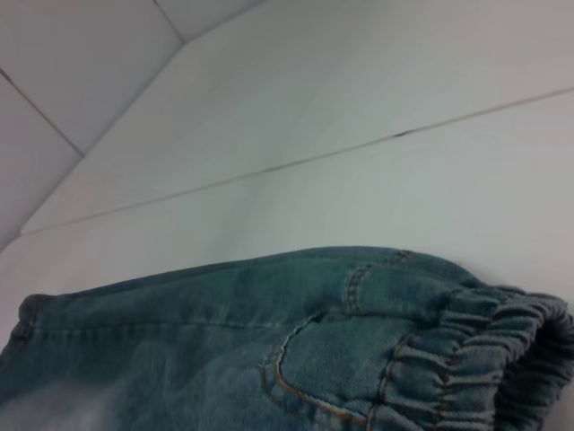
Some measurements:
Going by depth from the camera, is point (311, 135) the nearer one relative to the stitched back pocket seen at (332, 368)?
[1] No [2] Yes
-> 1
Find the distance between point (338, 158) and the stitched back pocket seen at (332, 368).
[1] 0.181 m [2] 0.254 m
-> 2
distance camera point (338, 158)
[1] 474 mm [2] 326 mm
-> 1
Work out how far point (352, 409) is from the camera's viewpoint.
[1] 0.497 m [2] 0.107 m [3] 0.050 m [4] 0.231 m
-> 4
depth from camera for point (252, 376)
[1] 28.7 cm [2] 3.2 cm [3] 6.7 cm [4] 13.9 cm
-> 1
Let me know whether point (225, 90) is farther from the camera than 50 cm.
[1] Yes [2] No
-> 1
